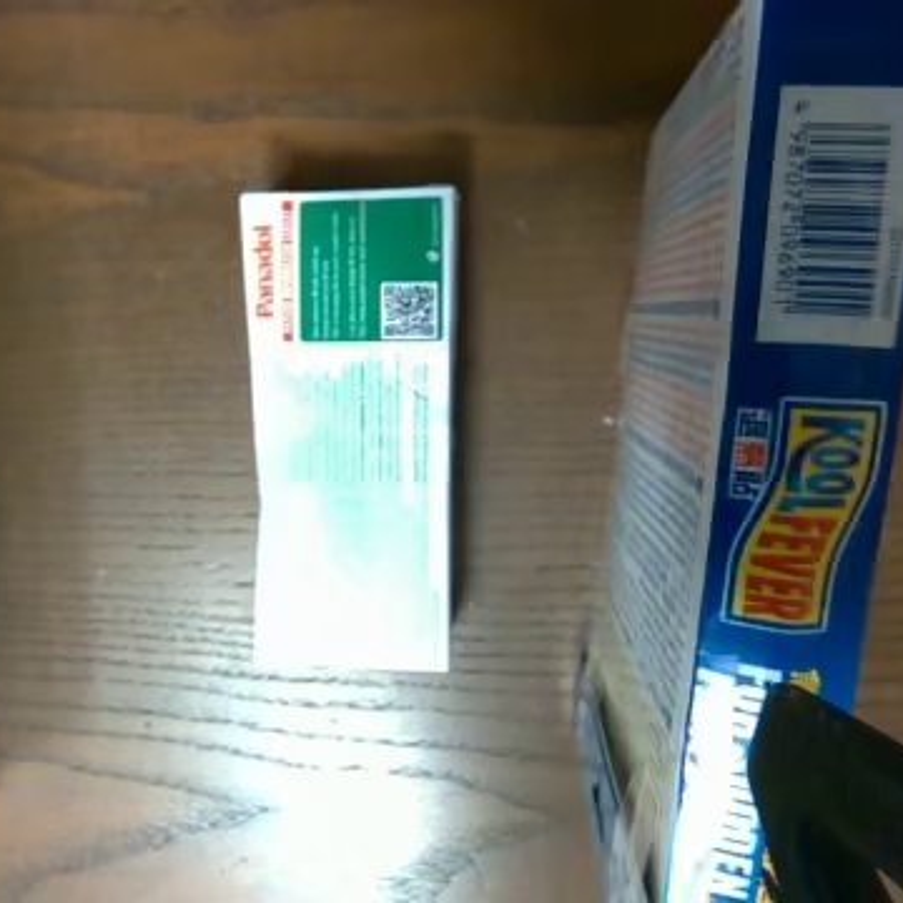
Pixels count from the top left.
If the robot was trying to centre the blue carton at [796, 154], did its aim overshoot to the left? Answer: Yes
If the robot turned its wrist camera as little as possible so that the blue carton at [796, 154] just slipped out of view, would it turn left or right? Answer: Left
